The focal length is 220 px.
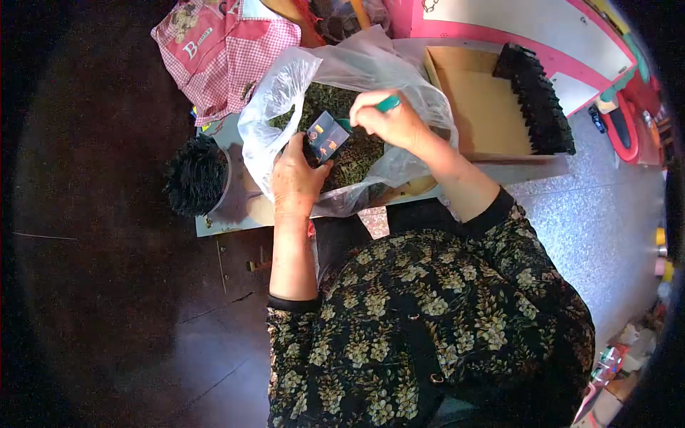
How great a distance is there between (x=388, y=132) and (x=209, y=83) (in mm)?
525

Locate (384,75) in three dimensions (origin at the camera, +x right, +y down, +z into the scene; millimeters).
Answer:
(67, -252, 343)

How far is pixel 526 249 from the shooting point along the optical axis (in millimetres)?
198

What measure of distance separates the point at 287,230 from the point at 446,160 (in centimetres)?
23.1

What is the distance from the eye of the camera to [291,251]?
11.50 inches

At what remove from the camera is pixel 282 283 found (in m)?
0.30

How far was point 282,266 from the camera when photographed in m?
0.30

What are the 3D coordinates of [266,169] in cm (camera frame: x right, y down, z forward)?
(-12.8, -6.5, 32.2)

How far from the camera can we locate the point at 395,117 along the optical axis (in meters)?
0.24

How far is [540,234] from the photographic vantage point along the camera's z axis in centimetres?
90.9

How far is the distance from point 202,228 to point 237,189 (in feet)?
0.52

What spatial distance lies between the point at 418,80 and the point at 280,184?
0.29 m

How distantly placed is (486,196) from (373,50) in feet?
1.16

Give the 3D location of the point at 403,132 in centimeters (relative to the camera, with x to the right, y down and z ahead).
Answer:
(6.6, -9.5, 24.4)

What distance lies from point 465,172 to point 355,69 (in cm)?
27.6

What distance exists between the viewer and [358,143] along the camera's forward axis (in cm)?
38.0

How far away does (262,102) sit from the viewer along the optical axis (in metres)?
0.25

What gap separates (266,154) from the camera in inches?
12.30
